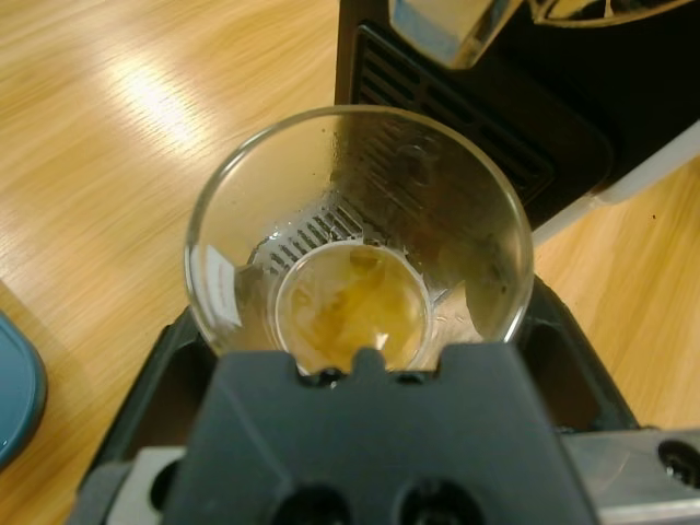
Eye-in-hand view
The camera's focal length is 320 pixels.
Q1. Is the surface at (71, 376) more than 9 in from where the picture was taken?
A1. no

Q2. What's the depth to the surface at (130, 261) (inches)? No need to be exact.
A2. 7

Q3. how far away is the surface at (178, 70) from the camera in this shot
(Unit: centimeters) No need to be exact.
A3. 22

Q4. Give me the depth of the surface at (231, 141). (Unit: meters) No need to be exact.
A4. 0.20

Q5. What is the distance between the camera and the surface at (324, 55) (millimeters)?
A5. 244

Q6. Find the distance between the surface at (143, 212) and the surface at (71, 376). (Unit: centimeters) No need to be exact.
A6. 9

